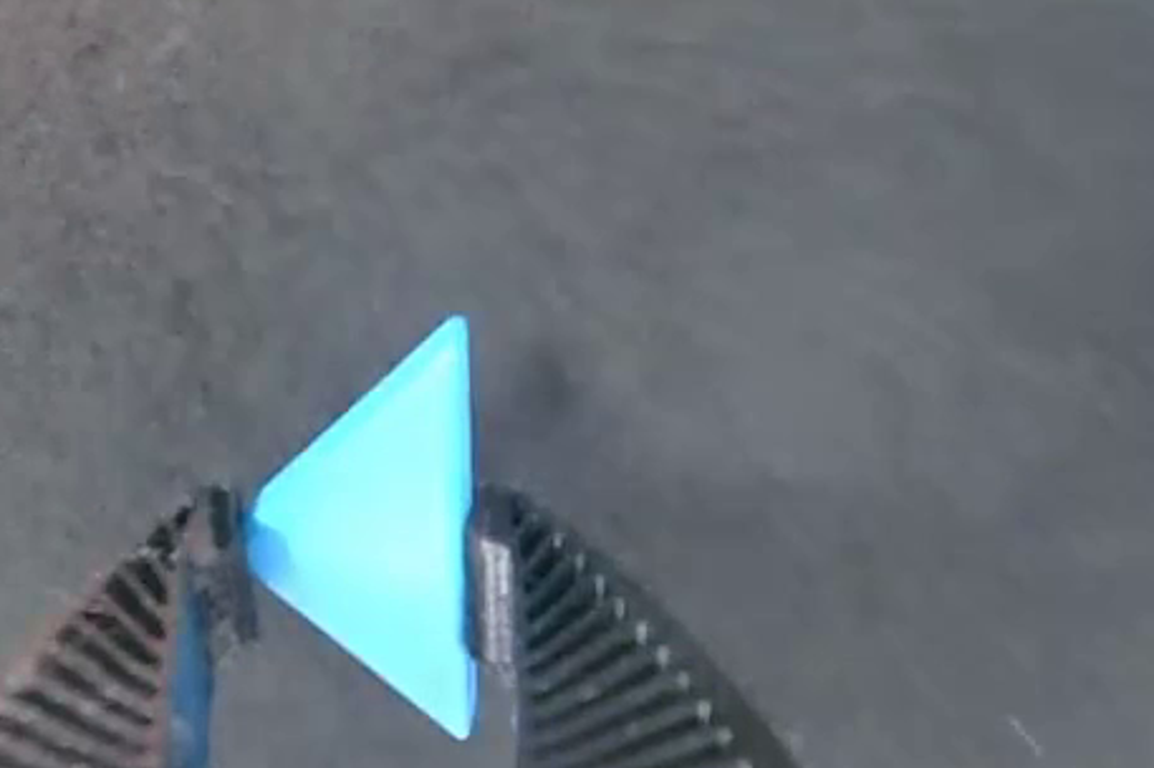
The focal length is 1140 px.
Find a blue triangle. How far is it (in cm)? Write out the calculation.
Location: (319, 524)
Edges: (250, 530), (462, 526)
Size in pixels = √((462 − 250)² + (530 − 526)²) = 212 px
Physical size ≈ 2.4 cm
Depth = focal length × physical size ÷ size in pixels = 1140 × 2.4 ÷ 212 = 12.9 cm
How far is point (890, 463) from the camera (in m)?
0.143
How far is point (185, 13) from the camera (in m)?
0.124
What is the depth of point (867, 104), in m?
0.122
